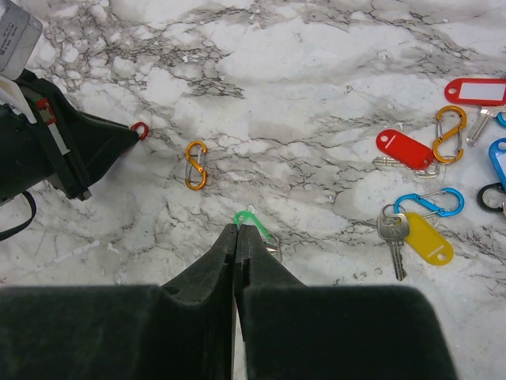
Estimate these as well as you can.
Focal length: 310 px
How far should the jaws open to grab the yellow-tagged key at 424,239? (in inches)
It's about 0.9 inches across.
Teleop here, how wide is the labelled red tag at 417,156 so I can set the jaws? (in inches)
Around 0.8 inches, I'd say.
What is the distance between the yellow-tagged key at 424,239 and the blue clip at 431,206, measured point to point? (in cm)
Approximately 2.8 centimeters.
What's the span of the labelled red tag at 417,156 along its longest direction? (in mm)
Probably 48 millimeters.
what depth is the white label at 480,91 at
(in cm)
It's 25.4 centimeters away.
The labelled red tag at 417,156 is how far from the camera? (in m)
Its depth is about 0.258 meters.
